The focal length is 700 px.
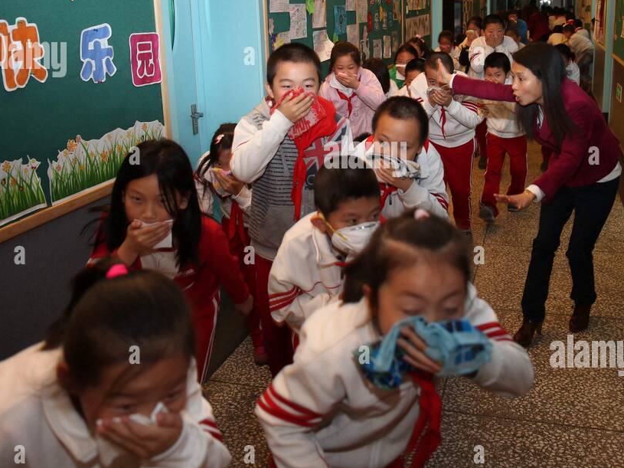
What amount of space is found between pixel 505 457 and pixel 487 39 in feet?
16.5

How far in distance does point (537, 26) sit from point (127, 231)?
10027 millimetres

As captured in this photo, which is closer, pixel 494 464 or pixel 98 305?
pixel 98 305

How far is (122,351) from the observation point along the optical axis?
1.26 m

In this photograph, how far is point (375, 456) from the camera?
1.74m

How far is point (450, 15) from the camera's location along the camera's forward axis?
1130cm

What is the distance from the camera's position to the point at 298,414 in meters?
1.53

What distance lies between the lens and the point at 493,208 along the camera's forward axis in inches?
215

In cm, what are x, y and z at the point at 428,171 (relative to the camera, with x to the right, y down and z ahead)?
(46, -25, 271)

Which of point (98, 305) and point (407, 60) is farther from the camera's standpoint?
point (407, 60)

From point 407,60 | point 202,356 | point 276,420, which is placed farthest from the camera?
point 407,60

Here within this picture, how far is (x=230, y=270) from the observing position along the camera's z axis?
7.88 feet

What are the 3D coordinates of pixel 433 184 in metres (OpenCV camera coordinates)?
(0.49, -0.20, 2.74)

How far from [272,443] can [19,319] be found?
57.0 inches

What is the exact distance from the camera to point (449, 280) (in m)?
1.39

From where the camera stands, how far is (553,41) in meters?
10.0

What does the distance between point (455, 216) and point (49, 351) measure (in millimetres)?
3935

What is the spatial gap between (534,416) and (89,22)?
2.40 meters

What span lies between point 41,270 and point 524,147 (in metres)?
3.86

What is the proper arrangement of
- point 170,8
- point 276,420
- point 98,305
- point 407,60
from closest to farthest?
point 98,305, point 276,420, point 170,8, point 407,60

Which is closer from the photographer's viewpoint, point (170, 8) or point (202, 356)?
point (202, 356)

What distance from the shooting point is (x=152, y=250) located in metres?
2.10

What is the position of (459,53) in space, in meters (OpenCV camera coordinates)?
(1.81, -2.21, 8.30)
